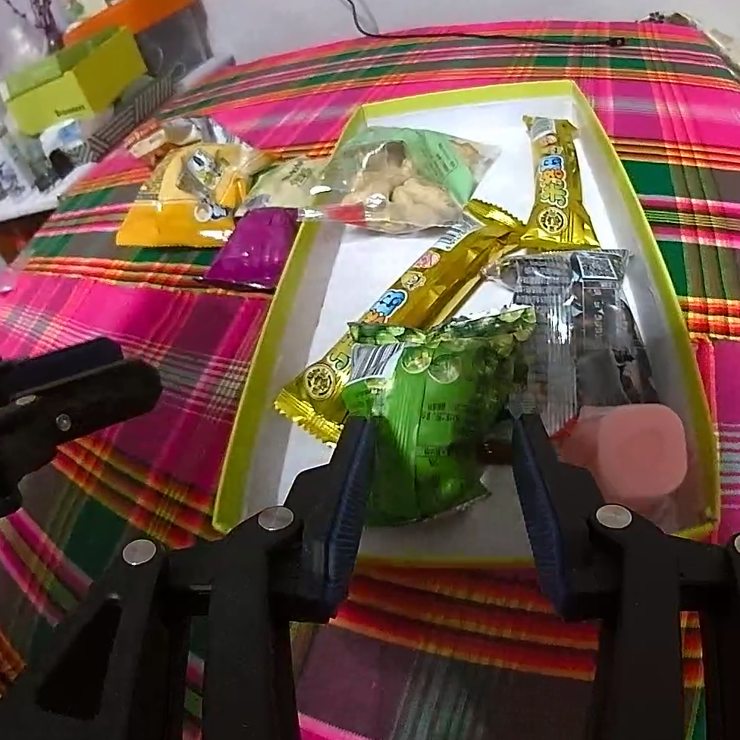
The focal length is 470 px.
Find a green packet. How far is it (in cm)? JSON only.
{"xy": [432, 390], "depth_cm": 13.0}
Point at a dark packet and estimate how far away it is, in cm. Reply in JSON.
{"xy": [585, 322], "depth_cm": 15.8}
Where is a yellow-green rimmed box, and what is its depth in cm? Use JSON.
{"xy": [258, 368], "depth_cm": 16.8}
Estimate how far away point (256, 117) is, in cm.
43.6
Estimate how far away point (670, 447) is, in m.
0.105
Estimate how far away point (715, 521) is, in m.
0.098
